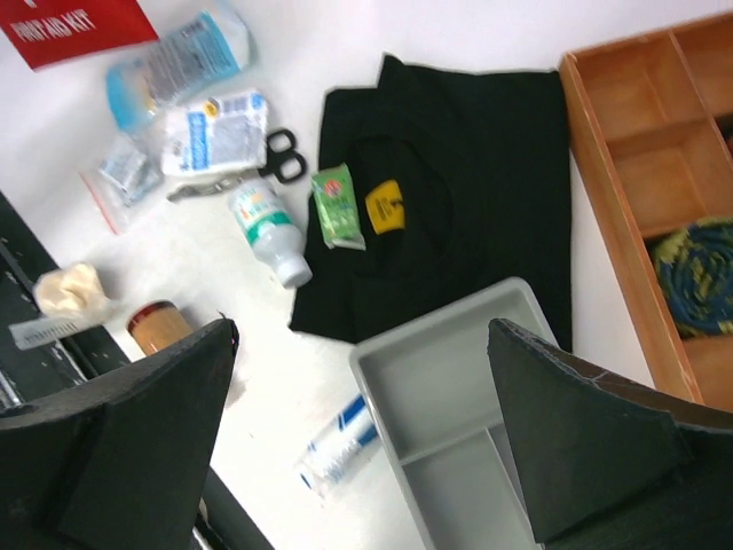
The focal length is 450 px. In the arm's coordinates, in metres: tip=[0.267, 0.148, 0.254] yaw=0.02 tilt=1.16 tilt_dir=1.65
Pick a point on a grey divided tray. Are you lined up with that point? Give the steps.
Grey divided tray: at (424, 372)
Spot straight below the gripper: (400, 368)
Error right in the picture ~ 0.019 m
Error up in the picture ~ -0.003 m
Picture right, in the arm's axes = (cos(yaw), sin(yaw)) = (cos(0.02), sin(0.02)) = (1.000, 0.020)
Picture up, in the arm's axes = (-sin(yaw), cos(yaw)) = (-0.020, 1.000)
Move = error right * picture right + error up * picture up = 0.019 * (1.000, 0.020) + (-0.003) * (-0.020, 1.000) = (0.019, -0.003) m
Goal = tip + move = (0.267, 0.148) + (0.019, -0.003) = (0.286, 0.145) m
Length of the move = sqrt(0.019**2 + (-0.003)**2) = 0.019 m
Lined up (within 0.02 m)? 0.019 < 0.02, so yes
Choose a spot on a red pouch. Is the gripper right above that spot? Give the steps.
Red pouch: at (52, 31)
Spot straight below the gripper: (400, 368)
Error right in the picture ~ -0.282 m
Error up in the picture ~ 0.276 m
Picture right, in the arm's axes = (cos(yaw), sin(yaw)) = (cos(0.02), sin(0.02)) = (1.000, 0.020)
Picture up, in the arm's axes = (-sin(yaw), cos(yaw)) = (-0.020, 1.000)
Move = error right * picture right + error up * picture up = -0.282 * (1.000, 0.020) + 0.276 * (-0.020, 1.000) = (-0.288, 0.270) m
Goal = tip + move = (0.267, 0.148) + (-0.288, 0.270) = (-0.021, 0.418) m
Length of the move = sqrt((-0.288)**2 + 0.270**2) = 0.395 m
Lined up (within 0.02 m)? 0.395 >= 0.02, so no
